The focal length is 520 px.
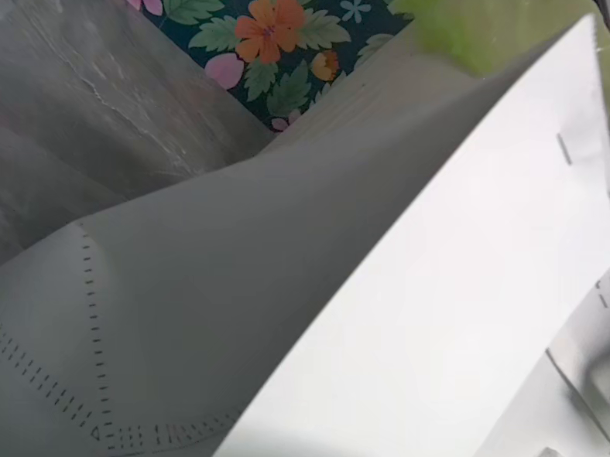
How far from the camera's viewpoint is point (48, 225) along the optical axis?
12.13 inches

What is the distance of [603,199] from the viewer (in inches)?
5.45

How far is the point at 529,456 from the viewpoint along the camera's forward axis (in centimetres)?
19.6

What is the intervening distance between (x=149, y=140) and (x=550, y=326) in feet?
1.191

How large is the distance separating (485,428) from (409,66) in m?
0.265

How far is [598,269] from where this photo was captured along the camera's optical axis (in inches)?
5.90

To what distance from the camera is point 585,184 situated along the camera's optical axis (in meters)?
0.132

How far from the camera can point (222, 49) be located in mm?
600

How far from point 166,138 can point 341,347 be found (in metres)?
0.387

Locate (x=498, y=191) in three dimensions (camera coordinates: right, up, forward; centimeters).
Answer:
(4.3, 0.7, 11.5)

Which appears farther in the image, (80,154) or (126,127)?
(126,127)

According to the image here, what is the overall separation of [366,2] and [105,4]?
0.273m

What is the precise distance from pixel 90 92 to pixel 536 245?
361 mm

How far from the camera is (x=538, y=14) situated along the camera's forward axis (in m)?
0.301

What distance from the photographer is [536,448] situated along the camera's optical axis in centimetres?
19.7

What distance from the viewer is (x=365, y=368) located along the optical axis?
0.108m

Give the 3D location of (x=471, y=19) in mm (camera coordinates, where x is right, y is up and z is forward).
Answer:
(100, 117, 324)

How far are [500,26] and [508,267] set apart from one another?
0.225 meters

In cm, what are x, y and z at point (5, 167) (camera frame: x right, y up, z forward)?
(-17.3, 3.2, 30.4)
